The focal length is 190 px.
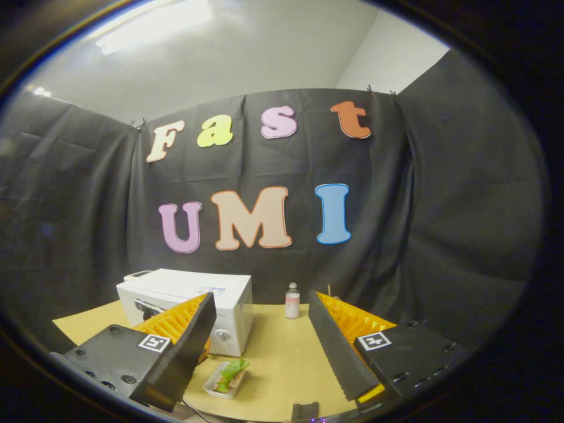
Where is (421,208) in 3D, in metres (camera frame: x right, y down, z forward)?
(0.683, -0.022, 0.734)

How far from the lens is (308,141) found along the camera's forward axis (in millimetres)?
906

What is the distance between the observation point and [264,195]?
35.06 inches

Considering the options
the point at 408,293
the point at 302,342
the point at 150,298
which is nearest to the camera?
the point at 150,298

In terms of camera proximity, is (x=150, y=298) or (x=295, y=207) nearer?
(x=150, y=298)

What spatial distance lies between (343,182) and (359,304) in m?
0.729

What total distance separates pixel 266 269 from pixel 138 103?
2025 mm

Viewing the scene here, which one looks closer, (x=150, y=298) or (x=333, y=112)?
(x=150, y=298)

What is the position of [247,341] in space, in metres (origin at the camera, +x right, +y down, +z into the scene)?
(-0.112, 0.539, 0.525)

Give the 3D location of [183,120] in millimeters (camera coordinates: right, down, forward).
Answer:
(-636, -699, 988)

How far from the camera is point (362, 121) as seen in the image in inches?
35.29

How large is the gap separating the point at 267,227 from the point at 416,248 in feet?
2.504

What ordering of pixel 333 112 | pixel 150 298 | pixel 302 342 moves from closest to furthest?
pixel 150 298 < pixel 302 342 < pixel 333 112

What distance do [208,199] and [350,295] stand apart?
92.2 centimetres

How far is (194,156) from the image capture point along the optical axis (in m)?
0.937

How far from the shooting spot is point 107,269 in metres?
0.712

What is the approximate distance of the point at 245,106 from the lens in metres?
0.962

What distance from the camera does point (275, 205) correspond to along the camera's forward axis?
883mm

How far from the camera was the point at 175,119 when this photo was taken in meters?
0.996

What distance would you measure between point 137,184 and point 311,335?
1345 millimetres

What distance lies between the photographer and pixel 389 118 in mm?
851

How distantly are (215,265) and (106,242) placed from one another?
73.0 cm

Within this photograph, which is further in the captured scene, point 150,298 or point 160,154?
point 160,154
